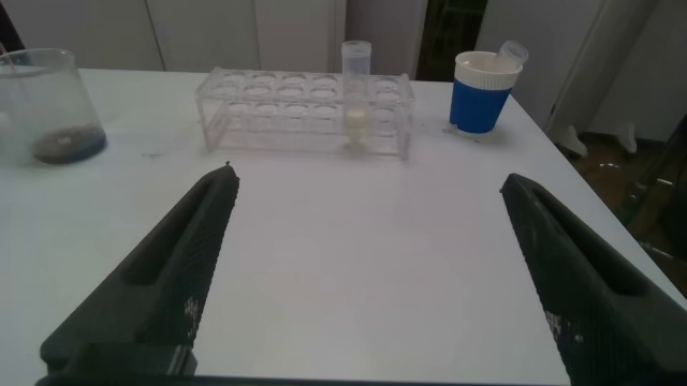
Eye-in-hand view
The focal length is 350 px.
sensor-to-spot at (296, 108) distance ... 38.6 cm
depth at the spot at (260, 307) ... 25.9 cm
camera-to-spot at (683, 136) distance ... 87.8 cm
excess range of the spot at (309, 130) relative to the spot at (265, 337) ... 15.4 cm
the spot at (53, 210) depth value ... 33.0 cm
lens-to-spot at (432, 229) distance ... 32.5 cm
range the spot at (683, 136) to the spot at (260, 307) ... 114.2 cm
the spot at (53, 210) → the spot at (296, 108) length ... 25.9 cm
